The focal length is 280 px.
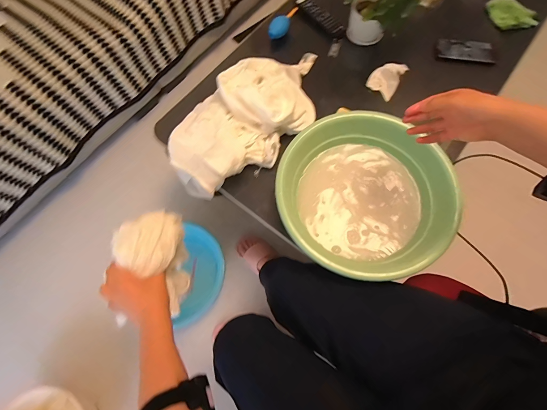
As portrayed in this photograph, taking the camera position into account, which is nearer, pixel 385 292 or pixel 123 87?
pixel 385 292

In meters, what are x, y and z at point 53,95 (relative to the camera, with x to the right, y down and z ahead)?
(-0.725, -0.362, 0.907)

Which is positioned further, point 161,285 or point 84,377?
point 84,377

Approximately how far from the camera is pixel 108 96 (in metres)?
1.042

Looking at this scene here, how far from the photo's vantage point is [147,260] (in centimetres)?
42.9

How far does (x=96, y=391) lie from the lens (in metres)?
0.950

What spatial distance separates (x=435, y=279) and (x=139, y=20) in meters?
1.225

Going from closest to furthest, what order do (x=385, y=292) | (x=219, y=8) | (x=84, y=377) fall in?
(x=385, y=292)
(x=84, y=377)
(x=219, y=8)

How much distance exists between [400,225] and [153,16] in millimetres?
1116

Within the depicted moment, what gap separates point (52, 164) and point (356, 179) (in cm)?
105.3

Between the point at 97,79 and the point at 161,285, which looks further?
the point at 97,79

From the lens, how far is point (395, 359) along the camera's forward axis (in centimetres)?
42.5

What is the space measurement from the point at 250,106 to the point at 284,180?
20.9 centimetres

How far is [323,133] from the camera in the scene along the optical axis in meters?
0.610

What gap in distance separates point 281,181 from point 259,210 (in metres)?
0.121

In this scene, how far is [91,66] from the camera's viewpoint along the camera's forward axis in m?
0.948

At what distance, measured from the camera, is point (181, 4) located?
42.27 inches

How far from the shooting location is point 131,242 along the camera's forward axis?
0.431m

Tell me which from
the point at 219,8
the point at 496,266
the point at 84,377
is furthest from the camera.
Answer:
the point at 219,8

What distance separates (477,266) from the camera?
606mm

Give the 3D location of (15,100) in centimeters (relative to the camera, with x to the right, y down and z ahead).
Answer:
(-80.2, -32.6, 85.5)

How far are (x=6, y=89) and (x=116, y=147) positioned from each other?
0.496 metres

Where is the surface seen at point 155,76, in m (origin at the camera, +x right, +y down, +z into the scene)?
(-0.492, -0.535, 1.143)
